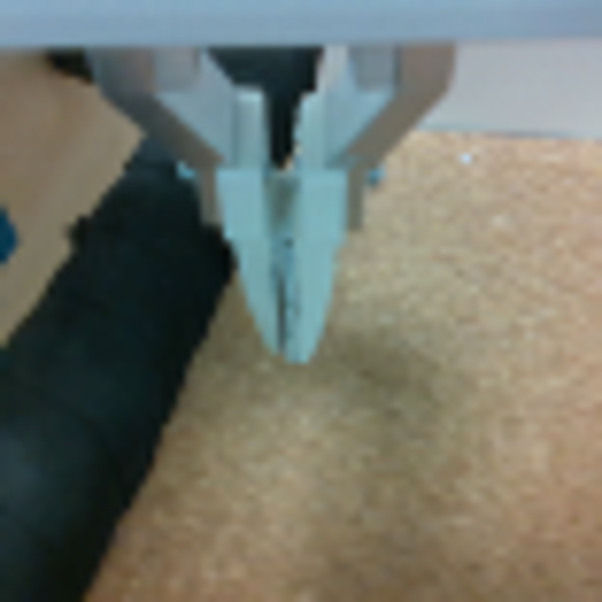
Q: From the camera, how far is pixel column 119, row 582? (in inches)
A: About 11.0 in
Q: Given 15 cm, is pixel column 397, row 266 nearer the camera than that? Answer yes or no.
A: No
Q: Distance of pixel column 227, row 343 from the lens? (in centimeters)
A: About 34.6 cm
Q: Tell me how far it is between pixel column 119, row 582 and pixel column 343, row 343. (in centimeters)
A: About 12.7 cm
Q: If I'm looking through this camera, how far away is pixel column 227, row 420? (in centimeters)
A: About 31.9 cm
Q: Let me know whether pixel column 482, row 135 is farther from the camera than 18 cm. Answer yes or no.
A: Yes
